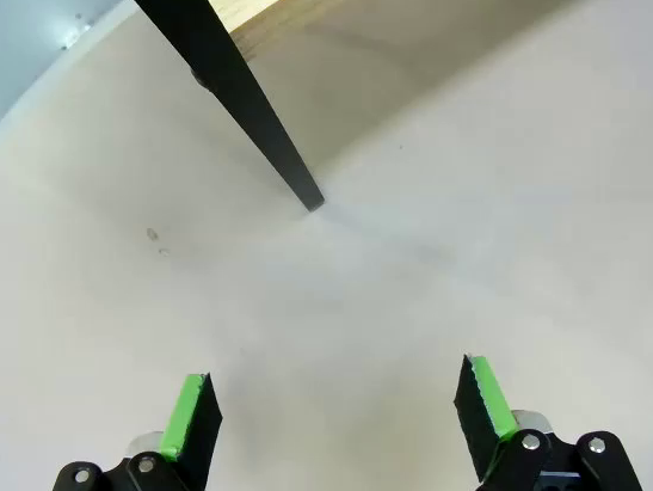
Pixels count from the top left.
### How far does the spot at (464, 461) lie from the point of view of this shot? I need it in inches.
about 8.6 inches

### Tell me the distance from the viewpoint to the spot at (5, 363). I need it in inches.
about 10.1 inches

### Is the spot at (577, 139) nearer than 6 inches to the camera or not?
no

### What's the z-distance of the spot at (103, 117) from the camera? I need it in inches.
about 10.6 inches

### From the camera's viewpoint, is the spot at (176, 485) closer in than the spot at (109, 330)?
yes

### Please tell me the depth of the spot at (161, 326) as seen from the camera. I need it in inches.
about 9.7 inches

